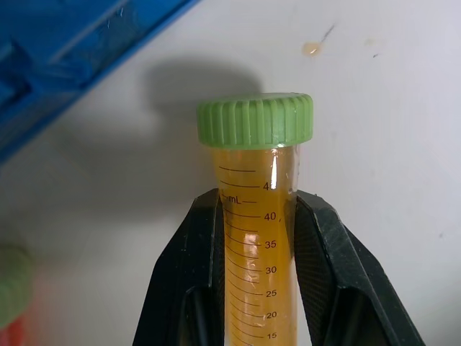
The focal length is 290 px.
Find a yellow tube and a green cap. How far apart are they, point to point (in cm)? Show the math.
Yellow tube: at (256, 179), depth: about 8.3 cm
Green cap: at (266, 120), depth: about 7.6 cm
Offset across the image: about 1.6 cm
Depth offset = 8.3 - 7.6 = 0.7 cm
Straight-line distance = sqrt(offset across the image^2 + depth offset^2) = sqrt(1.6^2 + 0.7^2) = 1.7 cm
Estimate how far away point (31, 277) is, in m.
0.105
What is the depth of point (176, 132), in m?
0.098
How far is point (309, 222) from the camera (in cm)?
8.0
